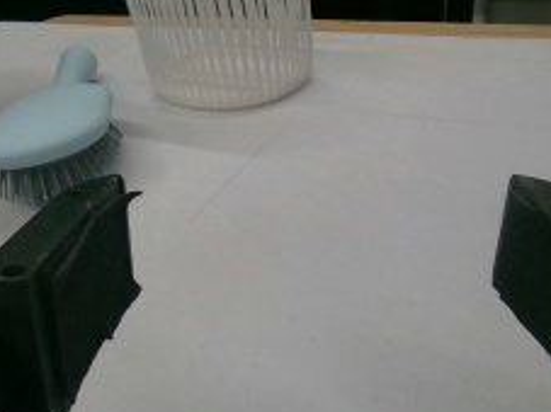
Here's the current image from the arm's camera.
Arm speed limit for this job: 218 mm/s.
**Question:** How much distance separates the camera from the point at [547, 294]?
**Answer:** The point at [547, 294] sits about 8.6cm away.

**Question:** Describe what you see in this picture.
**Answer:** A light blue hairbrush and a white slatted plastic basket sit on a white surface, with two dark gripper fingers in the foreground.

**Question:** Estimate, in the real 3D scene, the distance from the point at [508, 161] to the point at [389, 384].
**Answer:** approx 15.0cm

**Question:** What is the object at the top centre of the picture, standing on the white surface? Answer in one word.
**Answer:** Basket

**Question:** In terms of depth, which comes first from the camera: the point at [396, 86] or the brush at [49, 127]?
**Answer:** It looks like the brush at [49, 127] is nearer.

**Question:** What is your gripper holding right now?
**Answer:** Nothing, it is empty.

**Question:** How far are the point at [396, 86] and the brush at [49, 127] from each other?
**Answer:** Roughly 22.5cm.

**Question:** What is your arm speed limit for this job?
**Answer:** My arm speed limit is 218 mm/s.

